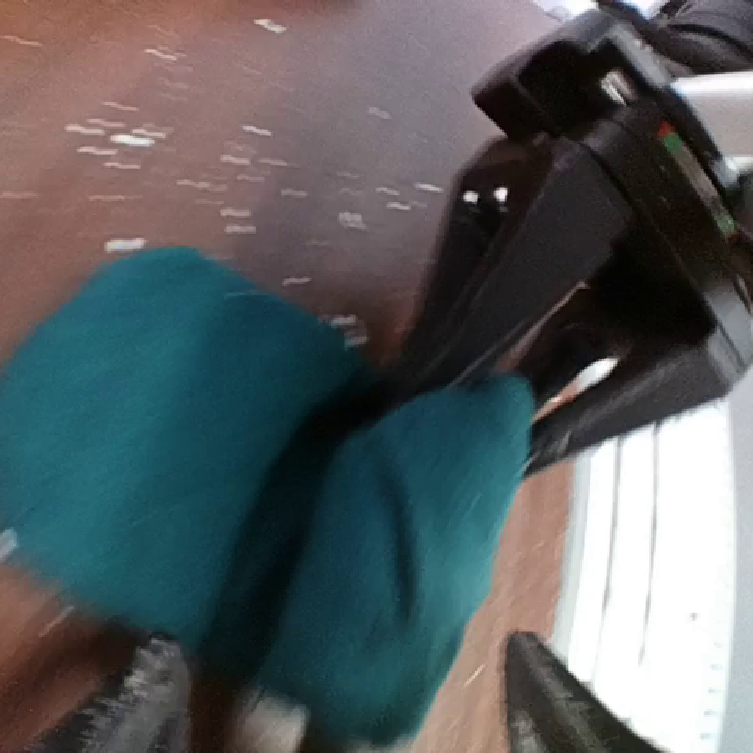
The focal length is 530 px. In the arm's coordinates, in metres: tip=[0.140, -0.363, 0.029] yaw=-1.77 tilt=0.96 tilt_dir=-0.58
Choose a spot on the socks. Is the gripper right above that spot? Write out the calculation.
Socks: pixel (168, 440)
Spot straight below the gripper: (344, 660)
Offset right in the image ≈ -0.035 m
Offset up in the image ≈ 0.045 m
Image right, in the arm's axes = (cos(yaw), sin(yaw)) = (cos(-1.77), sin(-1.77)) = (-0.198, -0.980)
Image up, in the arm's axes = (-sin(yaw), cos(yaw)) = (0.980, -0.198)
Move = offset right · image right + offset up · image up = -0.035 · (-0.198, -0.980) + 0.045 · (0.980, -0.198) = (0.051, 0.025) m
New position = tip + move = (0.140, -0.363) + (0.051, 0.025) = (0.191, -0.338) m
Length of the move = √(0.051² + 0.025²) = 0.057 m
Lined up (within 0.02 m)? 0.057 ≥ 0.02, so no
